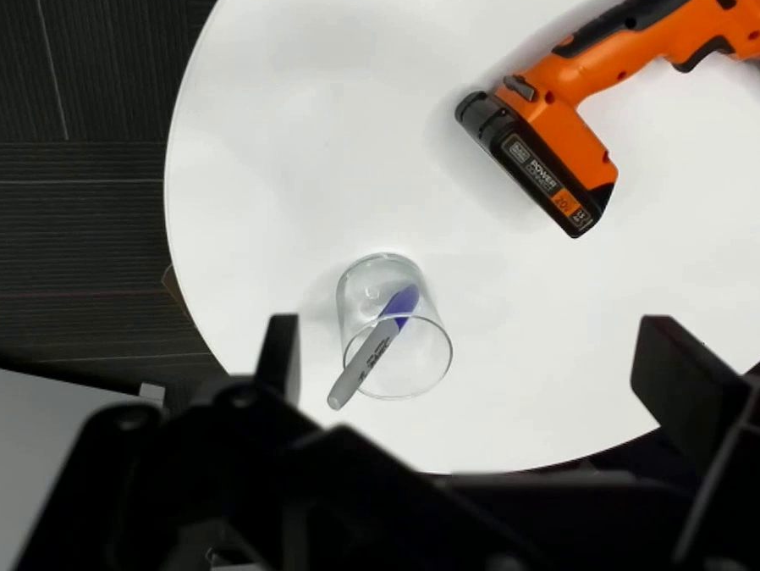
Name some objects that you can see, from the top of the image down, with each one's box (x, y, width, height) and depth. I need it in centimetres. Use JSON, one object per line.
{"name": "clear glass cup", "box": [336, 253, 117, 147], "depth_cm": 47.3}
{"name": "blue marker pen", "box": [328, 284, 92, 126], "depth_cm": 48.0}

